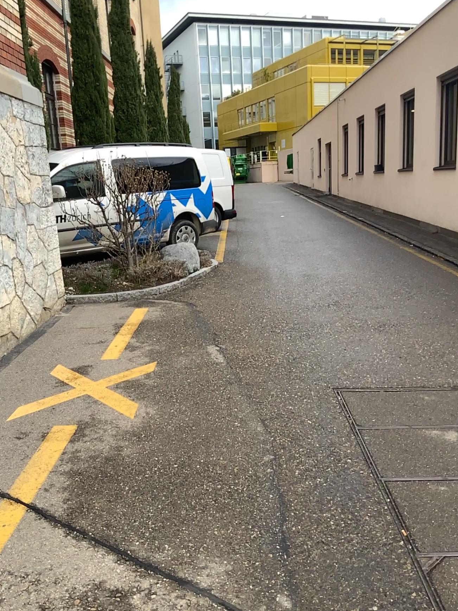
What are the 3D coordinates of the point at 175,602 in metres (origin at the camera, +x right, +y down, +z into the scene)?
(-0.19, 1.06, 2.01)

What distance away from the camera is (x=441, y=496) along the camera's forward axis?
8.60ft

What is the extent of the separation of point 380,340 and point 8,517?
3.40 m

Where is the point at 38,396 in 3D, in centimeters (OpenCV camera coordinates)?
(-132, 63, 387)

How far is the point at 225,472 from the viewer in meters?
2.86

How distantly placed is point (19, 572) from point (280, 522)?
108 cm

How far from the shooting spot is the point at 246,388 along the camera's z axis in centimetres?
395

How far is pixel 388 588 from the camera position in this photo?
2063 mm

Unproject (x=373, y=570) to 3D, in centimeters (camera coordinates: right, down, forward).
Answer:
(55, 101, 215)

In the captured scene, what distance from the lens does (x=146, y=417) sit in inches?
138

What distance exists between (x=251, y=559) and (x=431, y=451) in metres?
1.30

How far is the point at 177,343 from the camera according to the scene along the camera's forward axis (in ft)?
16.3

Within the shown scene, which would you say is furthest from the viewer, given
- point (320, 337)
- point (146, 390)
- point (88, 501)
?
point (320, 337)

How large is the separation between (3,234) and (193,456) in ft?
9.63

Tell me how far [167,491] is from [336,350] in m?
2.34

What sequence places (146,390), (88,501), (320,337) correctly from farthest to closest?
(320,337) → (146,390) → (88,501)

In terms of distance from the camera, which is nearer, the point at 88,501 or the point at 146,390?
the point at 88,501

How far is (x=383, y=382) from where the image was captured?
3974 millimetres

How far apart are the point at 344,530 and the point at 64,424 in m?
1.81

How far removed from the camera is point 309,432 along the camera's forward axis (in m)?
3.28

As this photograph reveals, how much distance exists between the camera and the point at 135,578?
212 centimetres

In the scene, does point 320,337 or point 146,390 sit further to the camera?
point 320,337
